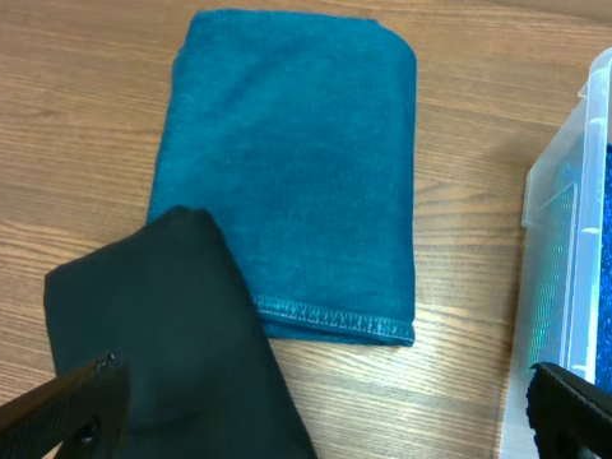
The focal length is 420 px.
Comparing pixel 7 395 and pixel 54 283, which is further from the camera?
pixel 7 395

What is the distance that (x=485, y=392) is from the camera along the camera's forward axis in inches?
12.79

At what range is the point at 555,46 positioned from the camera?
453mm

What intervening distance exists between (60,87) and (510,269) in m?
0.48

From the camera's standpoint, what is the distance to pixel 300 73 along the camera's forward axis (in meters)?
0.36

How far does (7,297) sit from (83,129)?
0.561 feet

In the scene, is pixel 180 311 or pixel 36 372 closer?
pixel 180 311

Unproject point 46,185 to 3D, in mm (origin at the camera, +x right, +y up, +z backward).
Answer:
(-242, 41, -398)

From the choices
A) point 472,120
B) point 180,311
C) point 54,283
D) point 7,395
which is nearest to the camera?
point 180,311

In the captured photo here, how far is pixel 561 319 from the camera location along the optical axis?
0.24 metres

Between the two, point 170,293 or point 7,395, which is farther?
point 7,395

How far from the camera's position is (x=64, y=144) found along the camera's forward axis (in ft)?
1.36

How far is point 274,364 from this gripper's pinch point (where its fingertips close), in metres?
0.21

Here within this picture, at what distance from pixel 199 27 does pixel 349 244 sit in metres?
0.24

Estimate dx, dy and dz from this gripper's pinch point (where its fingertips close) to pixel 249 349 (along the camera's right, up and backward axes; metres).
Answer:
(-0.043, -0.048, -0.190)

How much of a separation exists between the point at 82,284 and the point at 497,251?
33.7 cm

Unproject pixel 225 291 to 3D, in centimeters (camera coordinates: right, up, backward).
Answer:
(-5.5, -4.2, -28.6)

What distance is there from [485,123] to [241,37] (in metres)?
0.25

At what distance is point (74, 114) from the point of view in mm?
427

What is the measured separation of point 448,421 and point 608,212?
0.691 feet

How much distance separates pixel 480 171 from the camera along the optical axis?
39.7cm

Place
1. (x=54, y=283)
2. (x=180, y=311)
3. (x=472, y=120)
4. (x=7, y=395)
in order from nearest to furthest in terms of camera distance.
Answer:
(x=180, y=311) → (x=54, y=283) → (x=7, y=395) → (x=472, y=120)

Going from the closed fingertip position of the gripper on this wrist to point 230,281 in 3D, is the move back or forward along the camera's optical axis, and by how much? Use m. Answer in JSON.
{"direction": "forward", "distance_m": 0.194}

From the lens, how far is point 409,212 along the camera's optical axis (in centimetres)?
33.5

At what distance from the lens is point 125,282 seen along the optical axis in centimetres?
28.3

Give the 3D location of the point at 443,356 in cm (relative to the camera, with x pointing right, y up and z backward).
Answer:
(11.3, -10.5, -33.5)

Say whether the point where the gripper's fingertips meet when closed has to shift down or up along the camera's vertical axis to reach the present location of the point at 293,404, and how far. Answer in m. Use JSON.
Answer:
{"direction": "down", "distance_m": 0.092}
